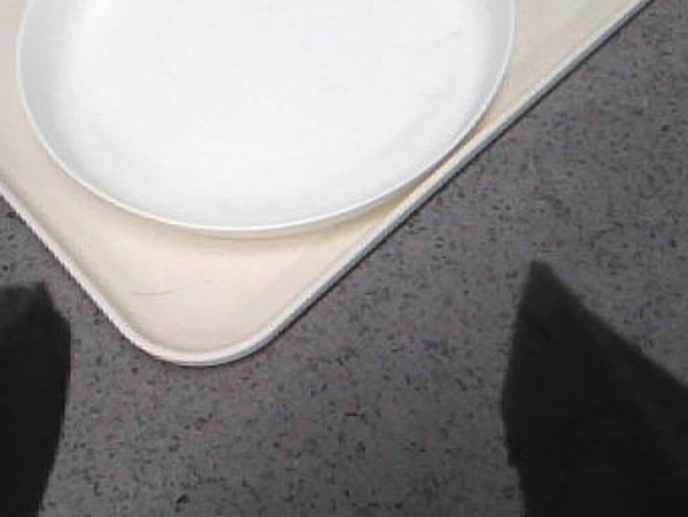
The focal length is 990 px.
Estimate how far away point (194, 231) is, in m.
0.34
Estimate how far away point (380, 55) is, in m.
0.37
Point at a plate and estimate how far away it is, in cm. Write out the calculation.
Location: (269, 37)
Opposite edges: (19, 42), (511, 42)
Span in pixels = 511 - 19 = 492 px
True span ≈ 18.1 cm
Distance = focal length × true span / span in pixels = 990 × 18.1 / 492 = 36.4 cm
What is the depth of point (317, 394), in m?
0.30
